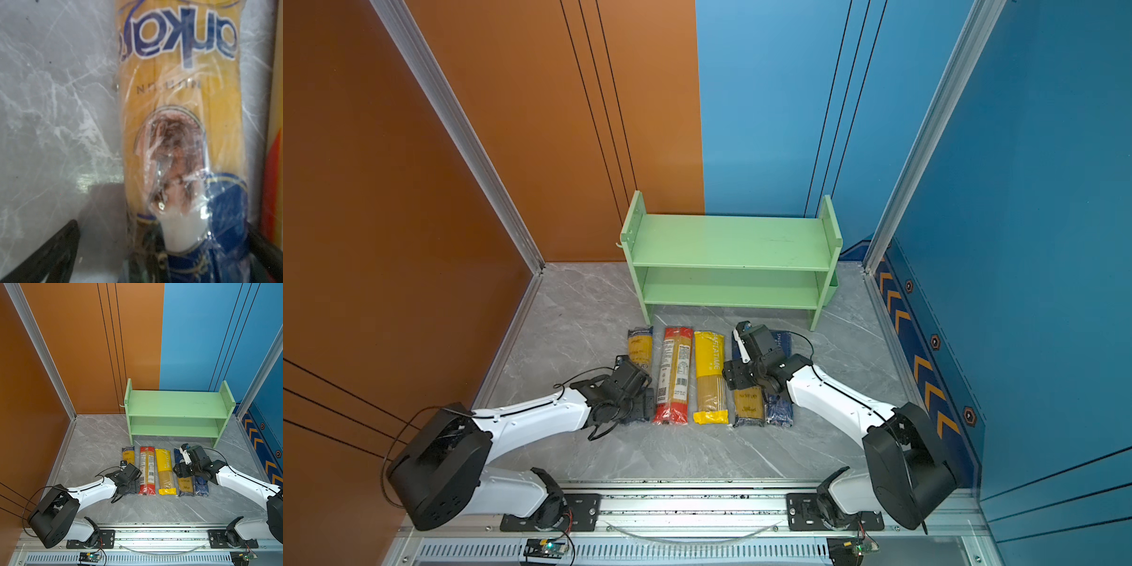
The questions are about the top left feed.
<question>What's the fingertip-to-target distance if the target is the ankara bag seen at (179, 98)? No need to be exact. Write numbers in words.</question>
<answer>Seven centimetres.</answer>
